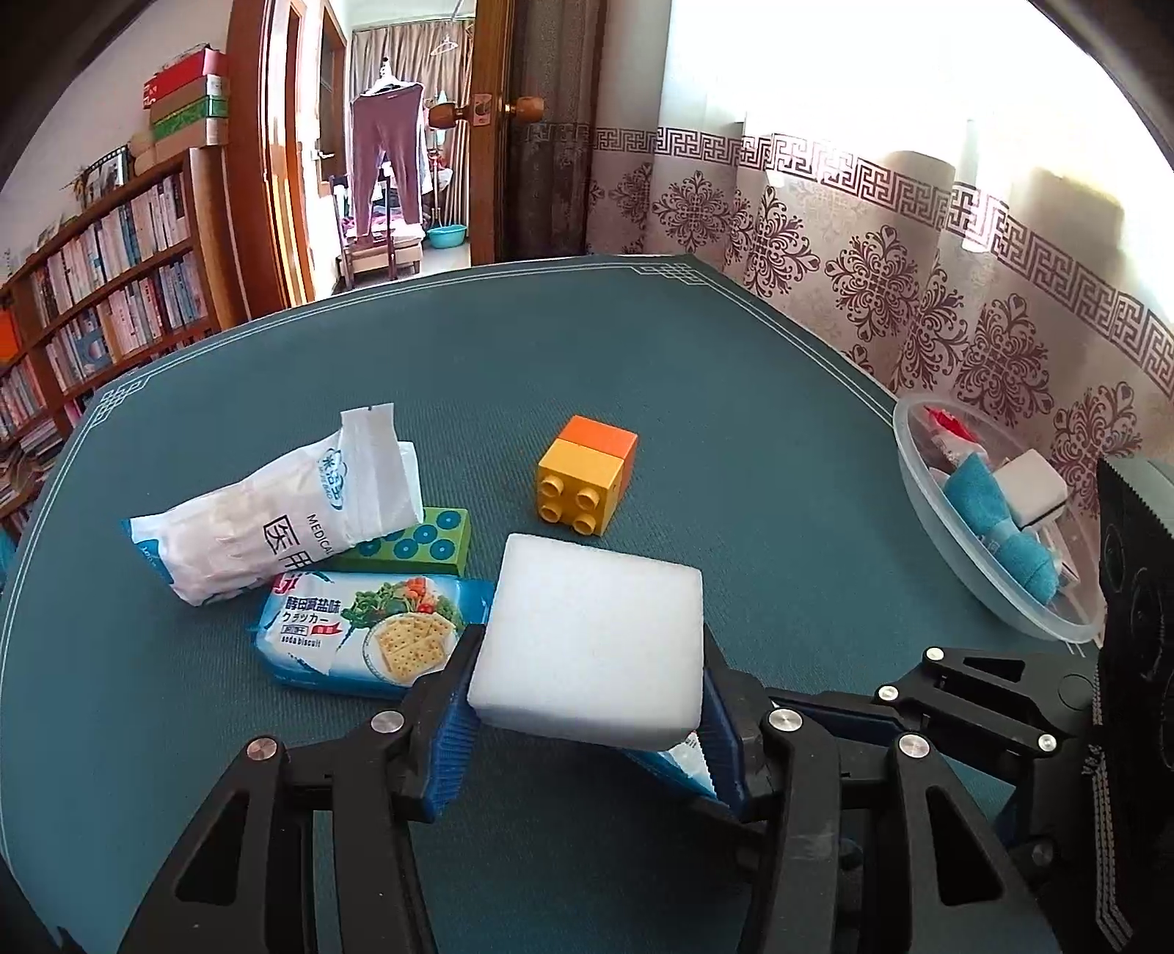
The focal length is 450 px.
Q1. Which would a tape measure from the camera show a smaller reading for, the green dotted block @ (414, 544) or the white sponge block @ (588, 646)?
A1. The white sponge block

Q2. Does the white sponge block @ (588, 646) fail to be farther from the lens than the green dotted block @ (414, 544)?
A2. Yes

